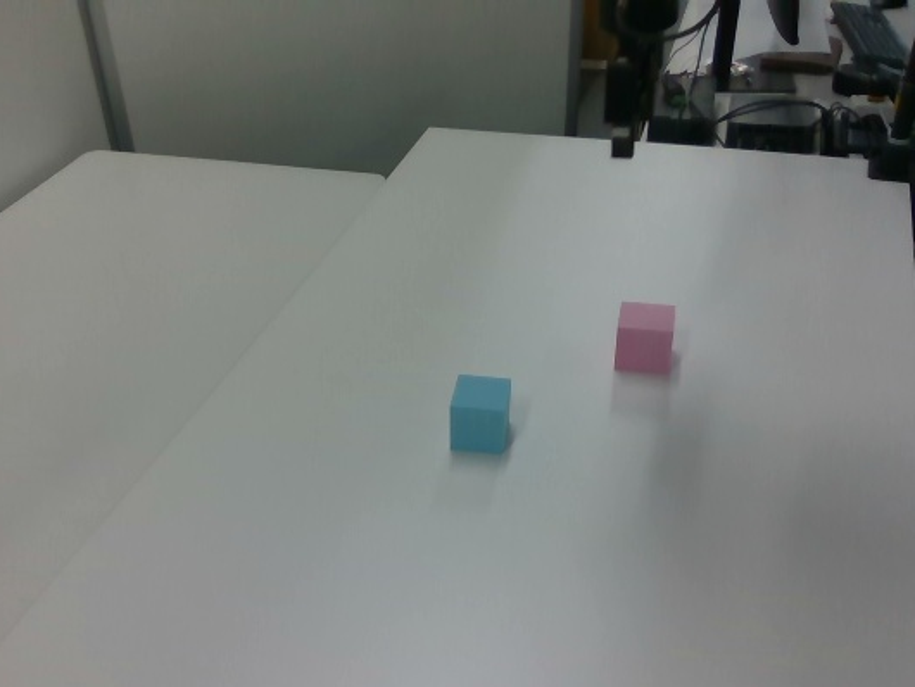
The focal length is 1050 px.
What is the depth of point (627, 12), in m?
0.972
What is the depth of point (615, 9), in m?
0.977
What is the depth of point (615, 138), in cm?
103.0
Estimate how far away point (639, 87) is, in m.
1.008
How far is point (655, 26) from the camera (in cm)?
97.6
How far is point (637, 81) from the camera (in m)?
1.018
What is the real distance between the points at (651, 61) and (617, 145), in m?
0.083
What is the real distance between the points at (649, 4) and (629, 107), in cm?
9.2
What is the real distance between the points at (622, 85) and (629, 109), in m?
0.023
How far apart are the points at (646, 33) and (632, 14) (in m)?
0.023
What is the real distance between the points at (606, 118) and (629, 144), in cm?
4.6
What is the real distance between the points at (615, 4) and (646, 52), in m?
0.061
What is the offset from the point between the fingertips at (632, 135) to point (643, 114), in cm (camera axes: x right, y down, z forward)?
1.8, -2.9, 2.7
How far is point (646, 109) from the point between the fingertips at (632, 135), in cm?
4.5
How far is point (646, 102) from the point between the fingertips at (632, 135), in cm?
4.7
